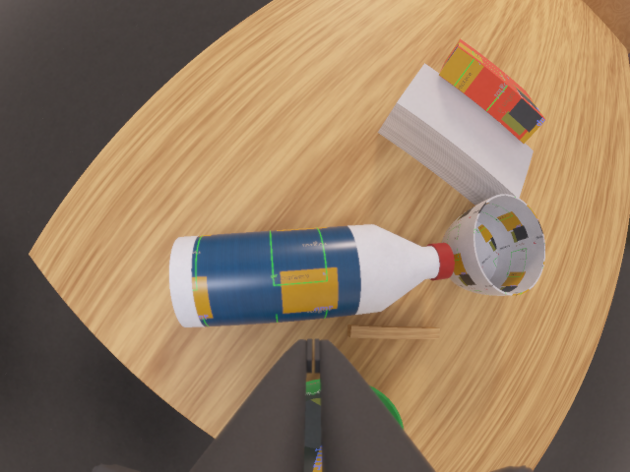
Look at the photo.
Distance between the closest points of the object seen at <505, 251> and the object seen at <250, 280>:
0.9 cm
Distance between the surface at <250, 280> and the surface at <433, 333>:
16.6 cm
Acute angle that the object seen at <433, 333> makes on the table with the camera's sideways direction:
5°
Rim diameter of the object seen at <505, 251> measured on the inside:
8.1 cm
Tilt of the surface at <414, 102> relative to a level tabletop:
0°
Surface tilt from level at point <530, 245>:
88°
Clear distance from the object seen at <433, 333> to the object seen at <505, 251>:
4.2 cm
